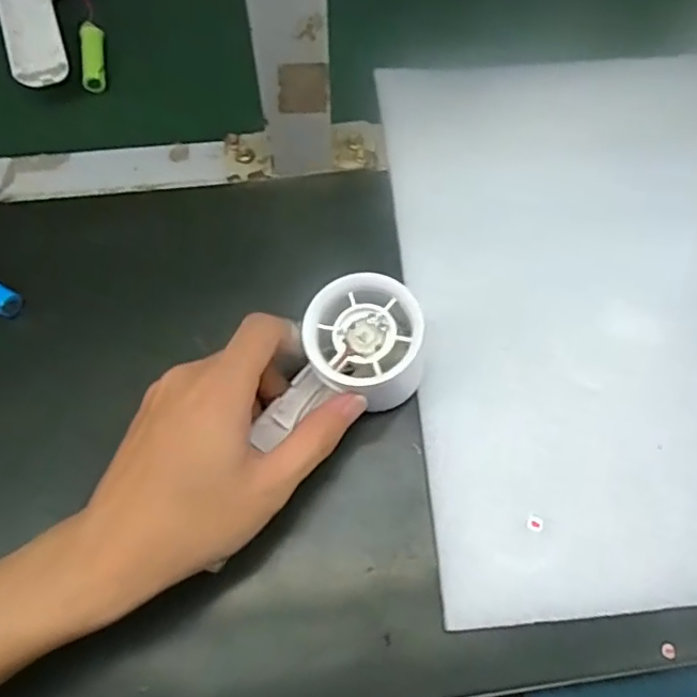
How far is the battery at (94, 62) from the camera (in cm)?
42.9
